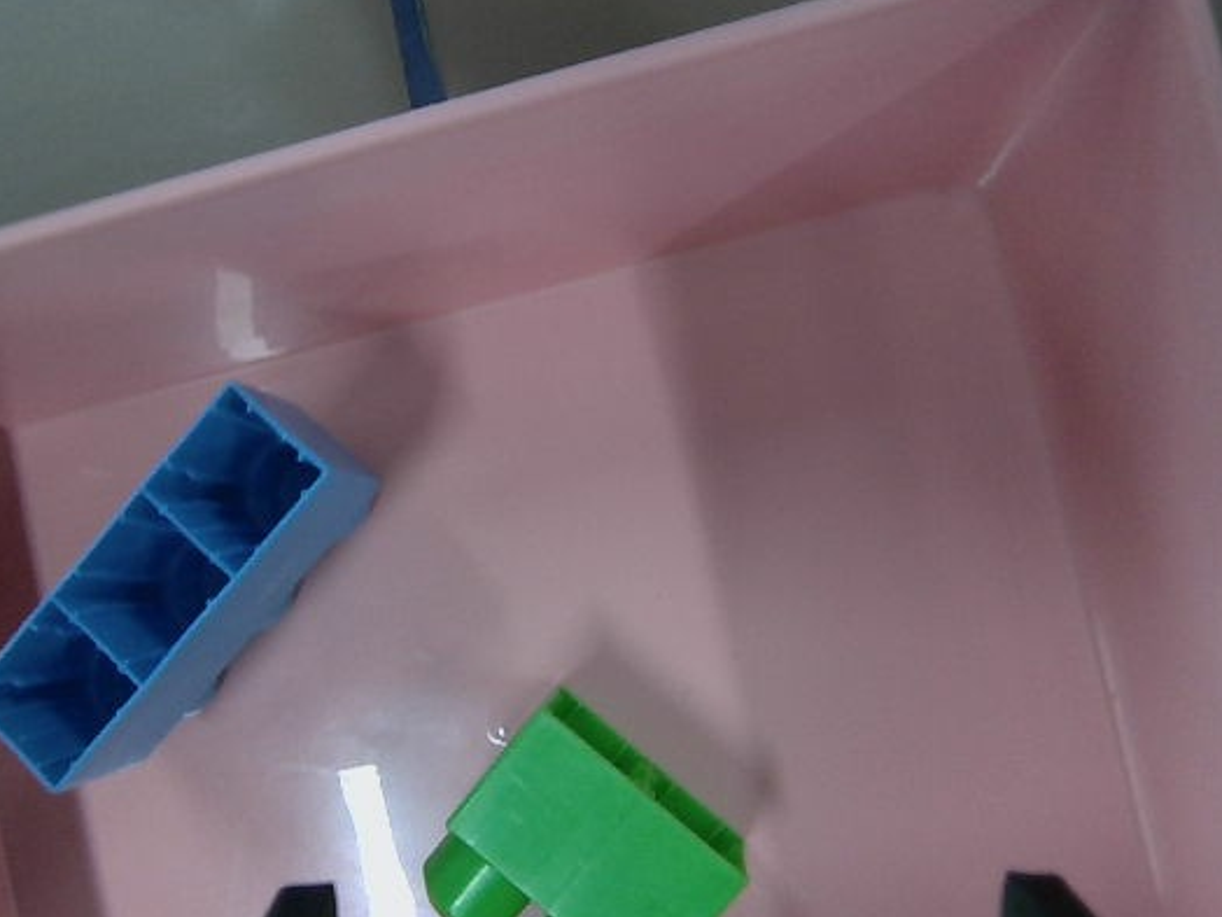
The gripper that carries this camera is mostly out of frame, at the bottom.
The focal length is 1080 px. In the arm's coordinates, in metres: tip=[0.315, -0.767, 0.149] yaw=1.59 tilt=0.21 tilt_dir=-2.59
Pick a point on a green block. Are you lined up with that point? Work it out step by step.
Green block: at (595, 859)
Where the gripper would land: (685, 769)
Offset right in the image ≈ -0.021 m
Offset up in the image ≈ -0.017 m
Image right, in the arm's axes = (cos(yaw), sin(yaw)) = (cos(1.59), sin(1.59)) = (-0.019, 1.000)
Image up, in the arm's axes = (-sin(yaw), cos(yaw)) = (-1.000, -0.019)
Move = offset right · image right + offset up · image up = -0.021 · (-0.019, 1.000) + (-0.017) · (-1.000, -0.019) = (0.017, -0.021) m
Target = tip + move = (0.315, -0.767) + (0.017, -0.021) = (0.332, -0.788) m
Length of the move = √(0.017² + (-0.021)²) = 0.027 m
Lined up (within 0.02 m)? 0.027 ≥ 0.02, so no
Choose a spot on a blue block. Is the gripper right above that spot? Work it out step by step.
Blue block: at (173, 584)
Where the gripper would land: (685, 769)
Offset right in the image ≈ -0.131 m
Offset up in the image ≈ 0.052 m
Image right, in the arm's axes = (cos(yaw), sin(yaw)) = (cos(1.59), sin(1.59)) = (-0.019, 1.000)
Image up, in the arm's axes = (-sin(yaw), cos(yaw)) = (-1.000, -0.019)
Move = offset right · image right + offset up · image up = -0.131 · (-0.019, 1.000) + 0.052 · (-1.000, -0.019) = (-0.050, -0.132) m
Target = tip + move = (0.315, -0.767) + (-0.050, -0.132) = (0.265, -0.899) m
Length of the move = √((-0.050)² + (-0.132)²) = 0.141 m
Lined up (within 0.02 m)? 0.141 ≥ 0.02, so no
